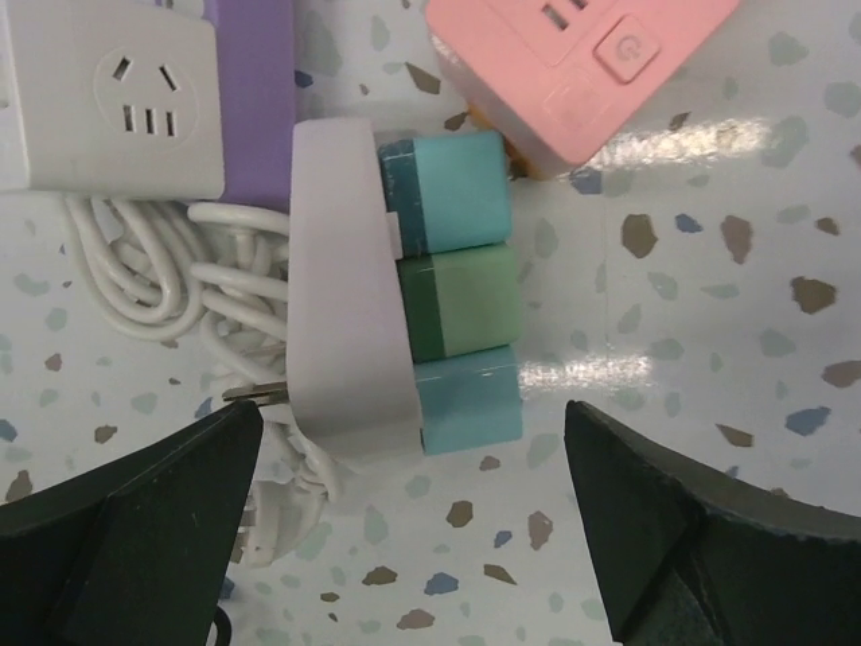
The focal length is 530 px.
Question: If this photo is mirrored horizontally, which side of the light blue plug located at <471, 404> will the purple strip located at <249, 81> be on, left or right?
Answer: right

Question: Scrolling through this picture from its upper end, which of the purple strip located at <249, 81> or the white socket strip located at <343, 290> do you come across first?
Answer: the purple strip

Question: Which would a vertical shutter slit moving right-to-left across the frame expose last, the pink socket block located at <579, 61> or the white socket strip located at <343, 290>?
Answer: the white socket strip

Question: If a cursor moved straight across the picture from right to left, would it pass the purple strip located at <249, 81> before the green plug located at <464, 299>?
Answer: no

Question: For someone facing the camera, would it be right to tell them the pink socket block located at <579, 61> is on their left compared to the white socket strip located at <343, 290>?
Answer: yes

